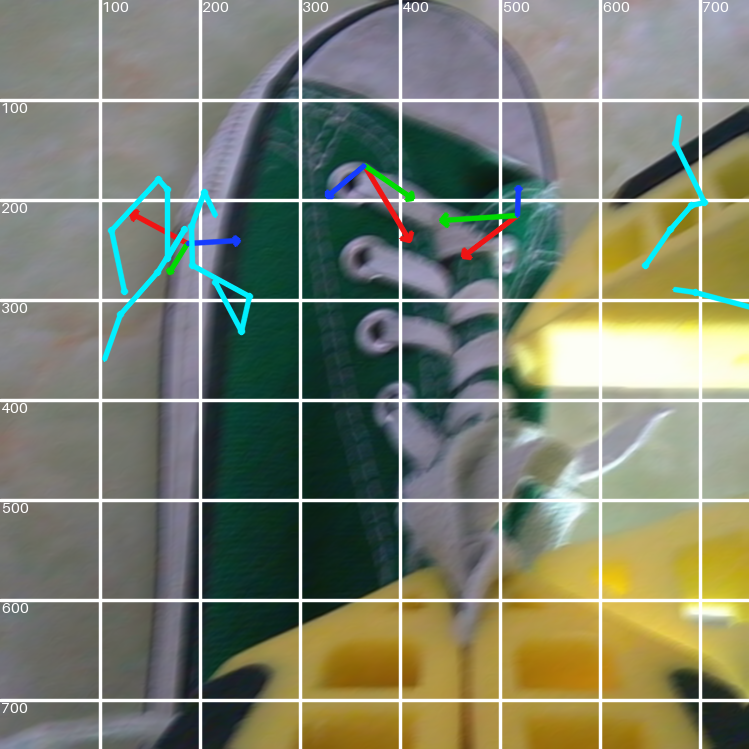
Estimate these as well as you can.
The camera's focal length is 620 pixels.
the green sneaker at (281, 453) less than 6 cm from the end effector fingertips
Yes
